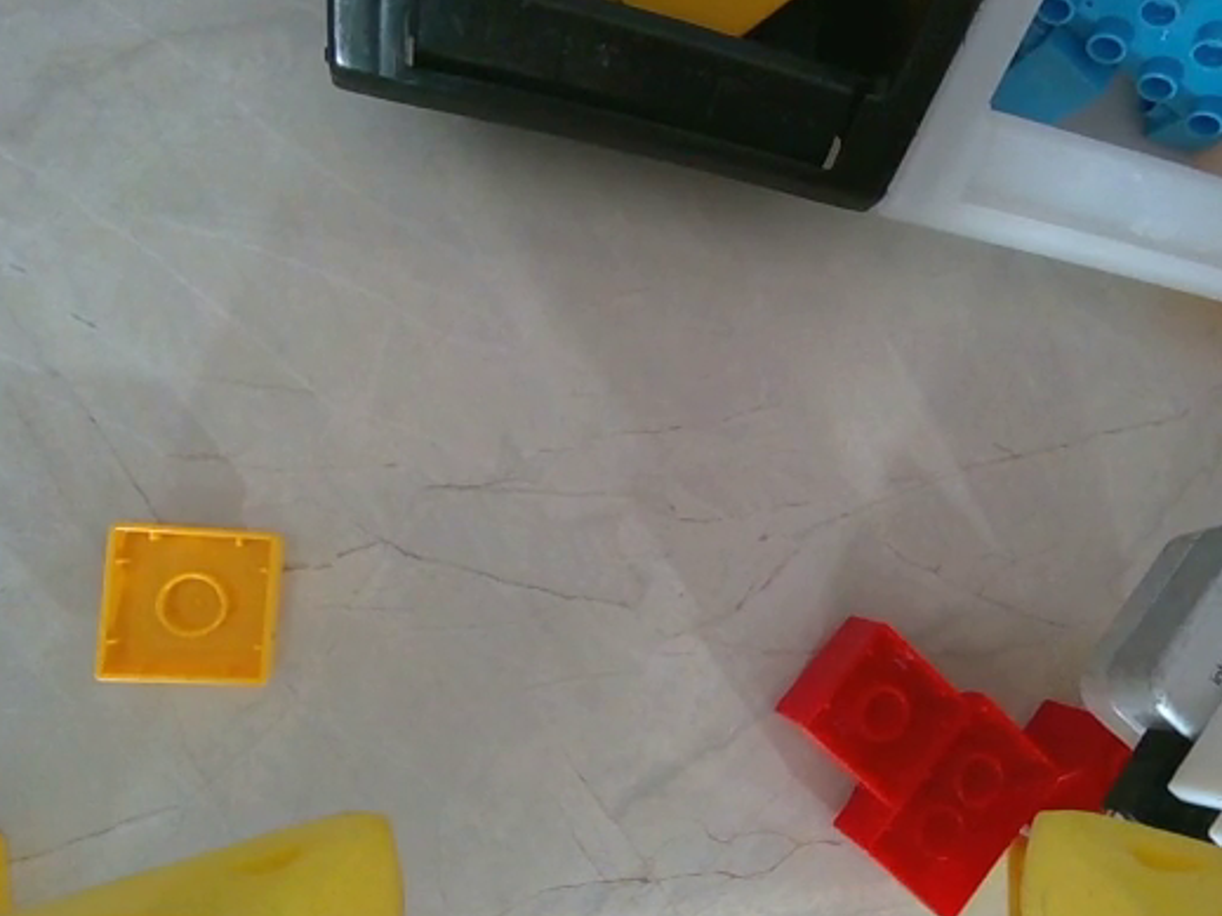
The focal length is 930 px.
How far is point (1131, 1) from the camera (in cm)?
20.2
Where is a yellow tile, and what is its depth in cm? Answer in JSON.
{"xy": [189, 606], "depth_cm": 18.7}
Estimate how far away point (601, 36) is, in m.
0.181
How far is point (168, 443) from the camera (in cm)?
19.8
